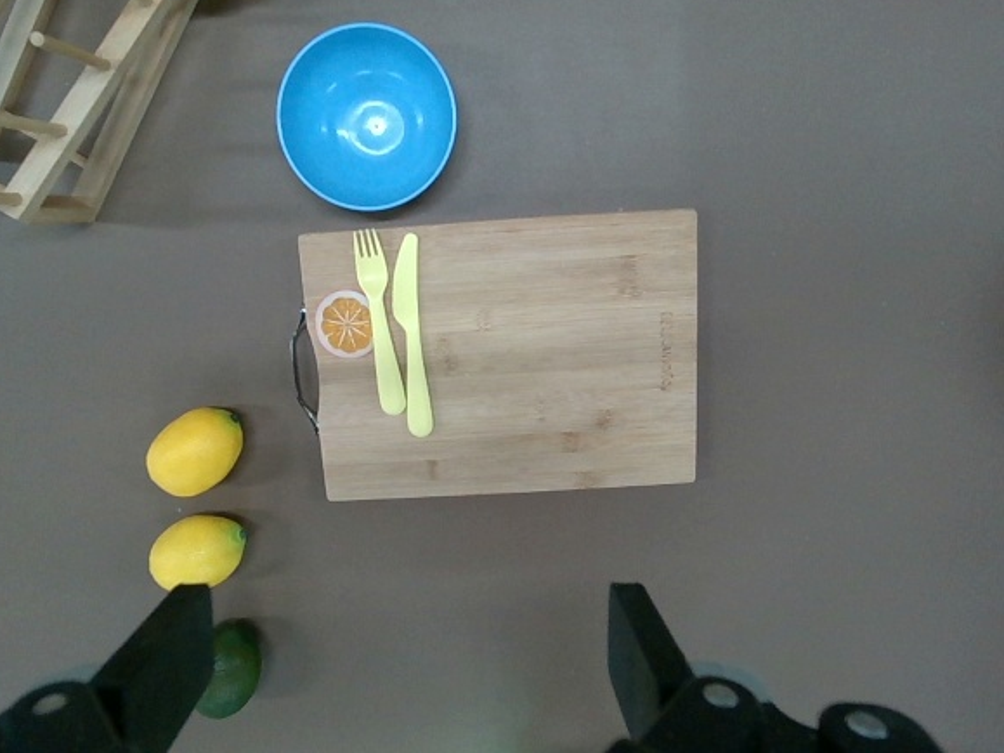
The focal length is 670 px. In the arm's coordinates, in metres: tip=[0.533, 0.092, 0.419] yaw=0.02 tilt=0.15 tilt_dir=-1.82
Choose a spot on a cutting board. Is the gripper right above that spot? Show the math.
Cutting board: at (502, 354)
Spot straight below the gripper: (461, 307)
Offset right in the picture ≈ 0.033 m
Offset up in the picture ≈ -0.041 m
Picture right, in the arm's axes = (cos(yaw), sin(yaw)) = (cos(0.02), sin(0.02)) = (1.000, 0.020)
Picture up, in the arm's axes = (-sin(yaw), cos(yaw)) = (-0.020, 1.000)
Move = offset right × picture right + offset up × picture up = 0.033 × (1.000, 0.020) + (-0.041) × (-0.020, 1.000) = (0.034, -0.040) m
New position = tip + move = (0.533, 0.092) + (0.034, -0.040) = (0.567, 0.052) m
Distance to move = √(0.034² + (-0.040)²) = 0.052 m
Lined up (within 0.02 m)? 0.052 ≥ 0.02, so no
